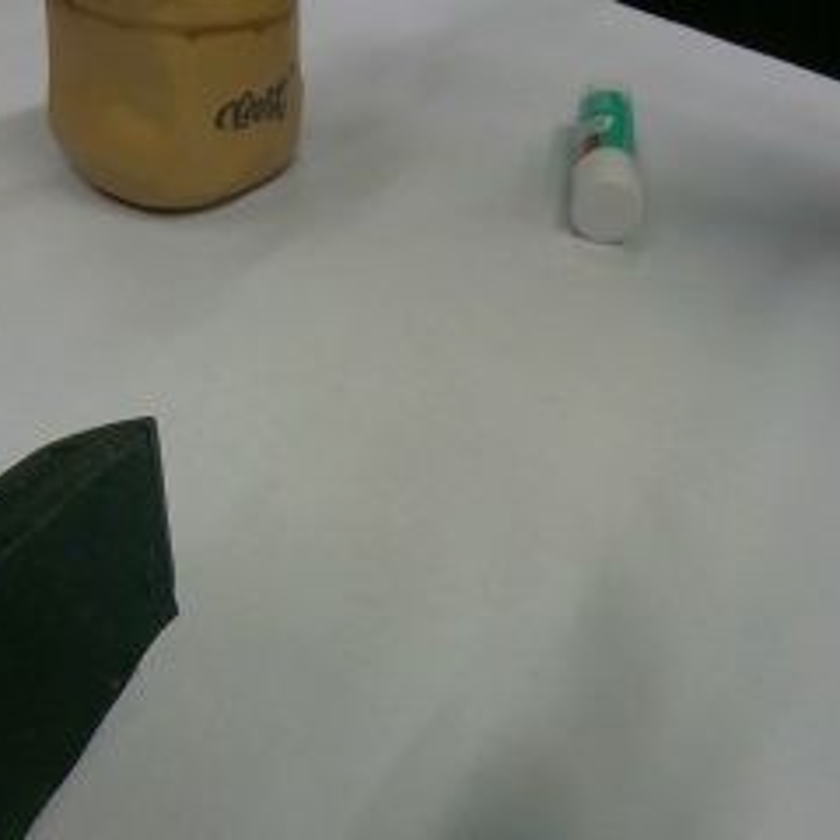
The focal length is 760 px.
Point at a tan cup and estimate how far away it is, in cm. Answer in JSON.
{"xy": [176, 89], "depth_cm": 22.5}
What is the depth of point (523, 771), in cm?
14.8
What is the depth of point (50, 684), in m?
0.066
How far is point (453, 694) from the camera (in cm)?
15.7
